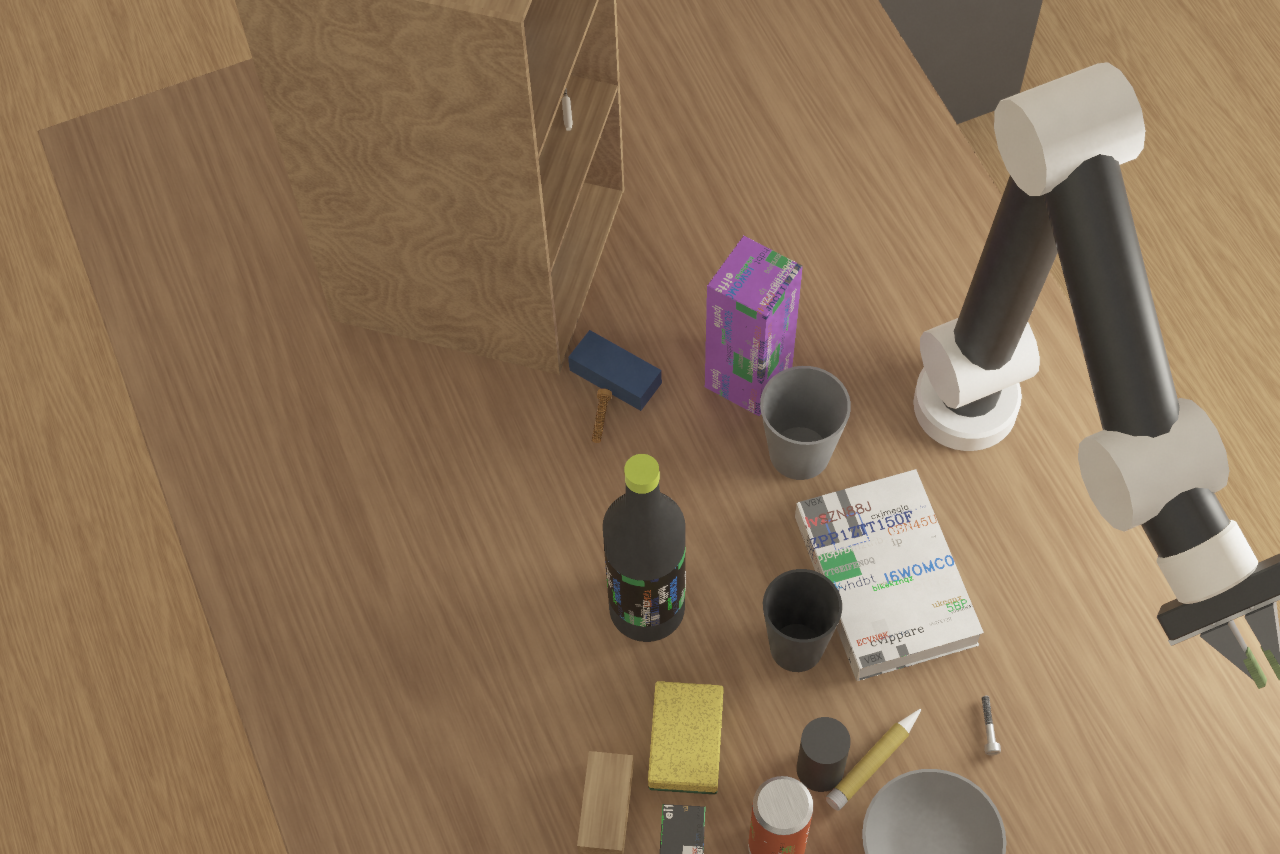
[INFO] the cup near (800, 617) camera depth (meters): 1.9
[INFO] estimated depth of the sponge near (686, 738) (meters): 1.8
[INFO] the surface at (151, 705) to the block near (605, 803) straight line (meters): 1.0
